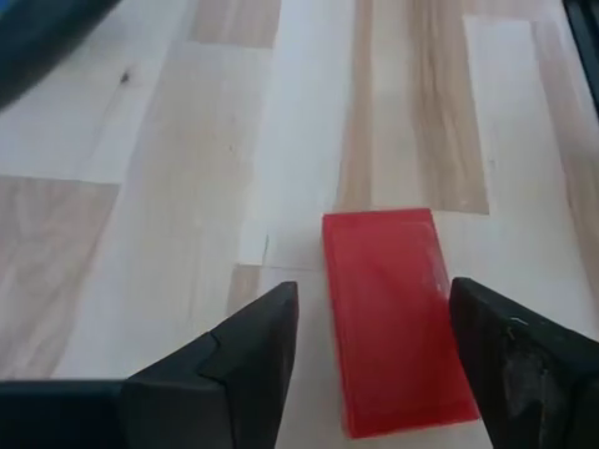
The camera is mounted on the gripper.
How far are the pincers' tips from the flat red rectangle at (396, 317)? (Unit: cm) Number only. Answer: 0.7
